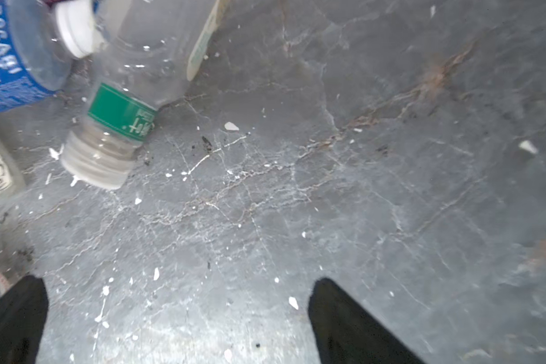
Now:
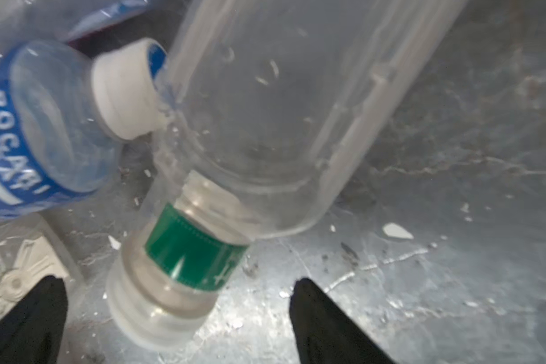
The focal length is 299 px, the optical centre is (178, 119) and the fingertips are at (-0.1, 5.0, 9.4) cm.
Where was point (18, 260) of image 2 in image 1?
out of view
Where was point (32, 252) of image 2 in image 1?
out of view
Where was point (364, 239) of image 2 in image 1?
[214, 133]
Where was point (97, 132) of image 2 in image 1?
[57, 48]
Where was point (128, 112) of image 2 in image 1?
[79, 33]
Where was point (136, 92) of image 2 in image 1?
[84, 21]
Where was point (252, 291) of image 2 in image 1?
[149, 176]
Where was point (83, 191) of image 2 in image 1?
[42, 84]
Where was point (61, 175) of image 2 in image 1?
[30, 66]
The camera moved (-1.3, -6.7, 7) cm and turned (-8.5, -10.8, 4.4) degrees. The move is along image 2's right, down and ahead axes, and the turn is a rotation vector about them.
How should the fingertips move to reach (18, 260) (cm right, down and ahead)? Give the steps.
Match in image 1: out of view, so can't triangulate
Depth ≈ 14.4 cm
Right of the camera ≈ -7.7 cm
Down from the camera ≈ 6.4 cm
From the fingertips = (right, down, depth) − fingertips = (-7.7, 6.4, 14.4) − (-0.1, 5.0, 9.4) = (-7.6, 1.4, 5.0) cm
If I closed now, would that point be between the fingertips? no
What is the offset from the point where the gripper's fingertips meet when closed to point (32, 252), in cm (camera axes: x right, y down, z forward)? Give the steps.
Match in image 1: out of view, so can't triangulate
Depth ≈ 15.2 cm
Right of the camera ≈ -7.4 cm
Down from the camera ≈ 6.3 cm
From the fingertips = (right, down, depth) − fingertips = (-7.4, 6.3, 15.2) − (-0.1, 5.0, 9.4) = (-7.3, 1.3, 5.8) cm
If I closed now, would that point be between the fingertips? no
